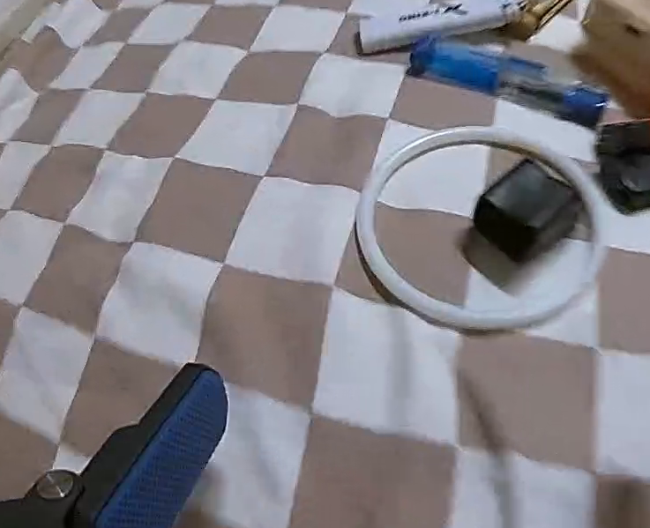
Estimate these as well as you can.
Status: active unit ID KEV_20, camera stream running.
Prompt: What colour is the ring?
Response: White

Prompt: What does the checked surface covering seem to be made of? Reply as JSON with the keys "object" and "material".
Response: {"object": "checked covering", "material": "fabric"}

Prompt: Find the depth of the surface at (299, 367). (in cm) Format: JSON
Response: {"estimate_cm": 15.3}

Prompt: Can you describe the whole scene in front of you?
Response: I'm looking down at a brown and white checked cloth with a white ring lying on it and a small black block inside the ring. Near the top right are a white marker-like tube, a blue and clear item, another black object and part of a tan object. A black and blue gripper finger reaches in from the lower left.

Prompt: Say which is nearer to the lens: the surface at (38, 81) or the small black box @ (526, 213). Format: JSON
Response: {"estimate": "small black box @ (526, 213)"}

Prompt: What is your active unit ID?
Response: KEV_20

